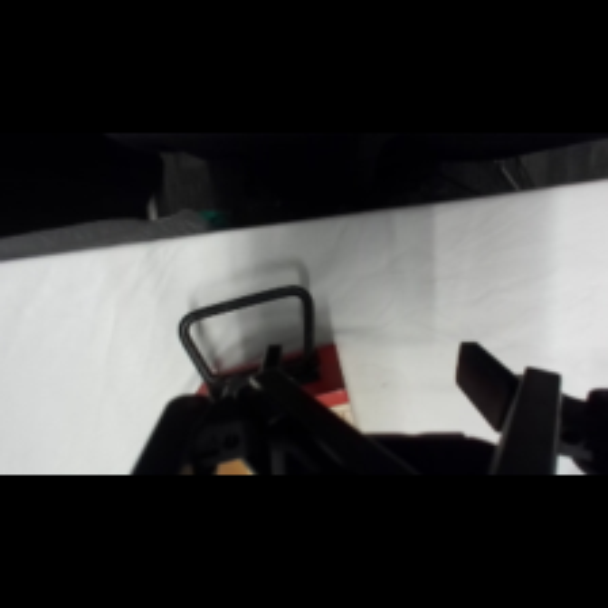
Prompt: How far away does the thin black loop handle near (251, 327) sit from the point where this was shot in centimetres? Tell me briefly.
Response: 28.7 cm from the camera.

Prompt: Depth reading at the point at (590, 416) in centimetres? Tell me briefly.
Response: About 10.0 cm from the camera.

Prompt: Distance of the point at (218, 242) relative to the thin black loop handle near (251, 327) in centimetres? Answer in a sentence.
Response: It's about 7.7 cm.

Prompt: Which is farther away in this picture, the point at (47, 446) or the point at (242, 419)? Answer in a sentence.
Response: The point at (47, 446) sits farther back.

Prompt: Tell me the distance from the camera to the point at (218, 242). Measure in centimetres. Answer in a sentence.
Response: It's about 27.3 cm away.

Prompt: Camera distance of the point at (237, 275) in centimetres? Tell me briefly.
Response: 27.8 cm or so.

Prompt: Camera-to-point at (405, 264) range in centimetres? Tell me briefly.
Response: Depth: 27.6 cm.

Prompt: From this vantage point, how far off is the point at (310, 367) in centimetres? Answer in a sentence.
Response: The point at (310, 367) sits about 26.5 cm away.

